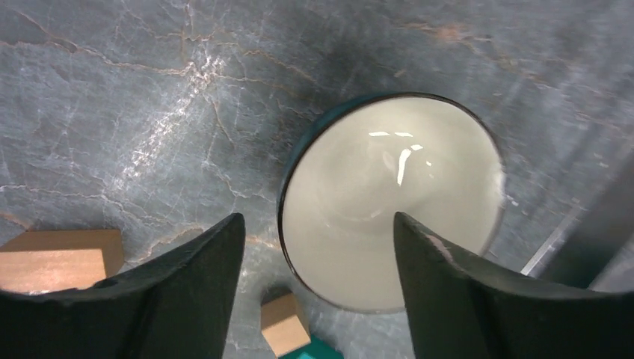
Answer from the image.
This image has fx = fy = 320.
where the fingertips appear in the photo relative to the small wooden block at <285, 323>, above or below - above
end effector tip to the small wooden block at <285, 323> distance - 9 centimetres
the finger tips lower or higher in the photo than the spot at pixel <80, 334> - higher
